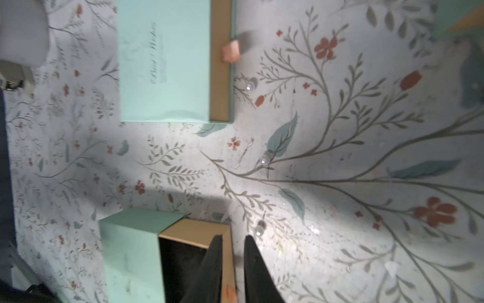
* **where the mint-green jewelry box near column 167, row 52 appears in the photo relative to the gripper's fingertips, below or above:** above
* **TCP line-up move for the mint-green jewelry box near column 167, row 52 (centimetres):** left by 4.8, up by 9.1
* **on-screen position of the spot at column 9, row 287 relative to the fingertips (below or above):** below
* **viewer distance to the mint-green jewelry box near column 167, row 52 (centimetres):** 11.9
